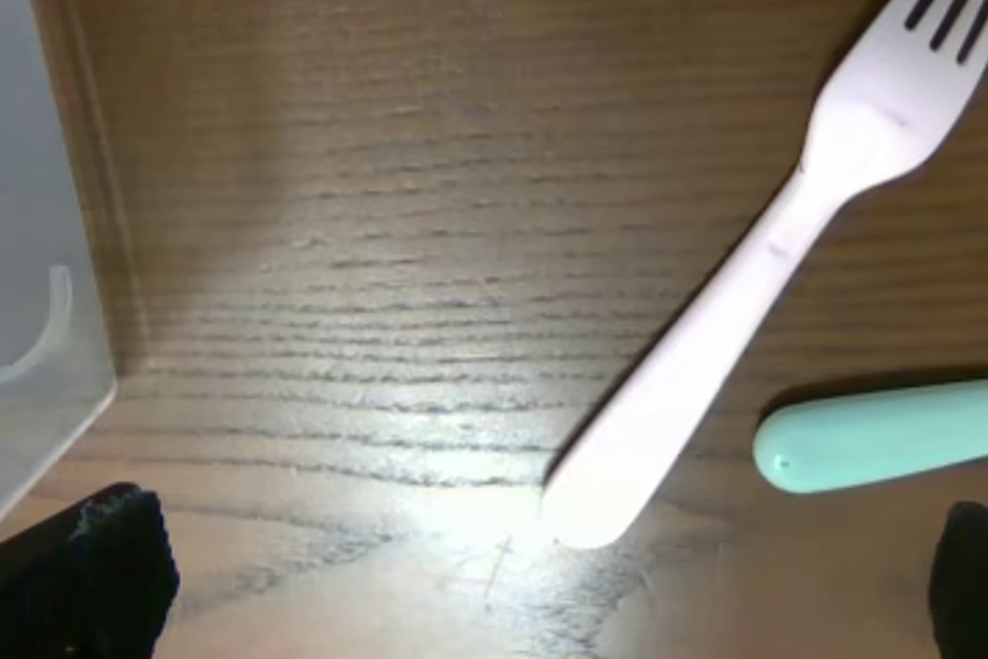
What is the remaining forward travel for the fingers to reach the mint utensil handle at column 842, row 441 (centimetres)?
Looks like 9.6 centimetres.

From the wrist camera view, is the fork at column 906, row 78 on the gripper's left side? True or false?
False

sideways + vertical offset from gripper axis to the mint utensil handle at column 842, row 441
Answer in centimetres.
Go 6.9 centimetres right and 5.6 centimetres down.

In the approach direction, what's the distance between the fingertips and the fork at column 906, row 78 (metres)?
The fork at column 906, row 78 is 0.102 metres ahead.

